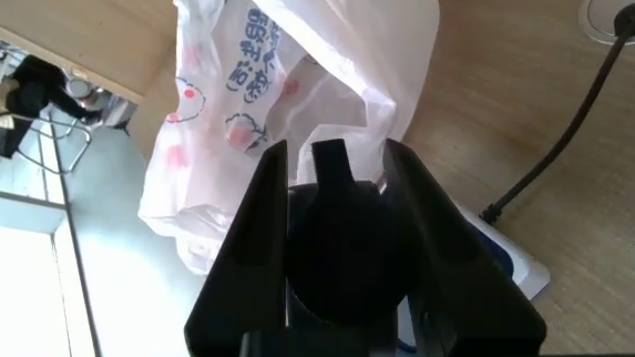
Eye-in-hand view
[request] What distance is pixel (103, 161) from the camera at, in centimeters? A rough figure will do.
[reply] 253 cm
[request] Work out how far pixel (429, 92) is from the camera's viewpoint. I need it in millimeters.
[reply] 308 mm
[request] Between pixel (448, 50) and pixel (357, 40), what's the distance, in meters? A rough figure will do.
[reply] 0.09 m
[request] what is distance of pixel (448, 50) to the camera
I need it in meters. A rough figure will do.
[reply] 0.31 m
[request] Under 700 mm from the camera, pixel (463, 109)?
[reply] yes
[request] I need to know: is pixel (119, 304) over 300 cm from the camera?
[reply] no
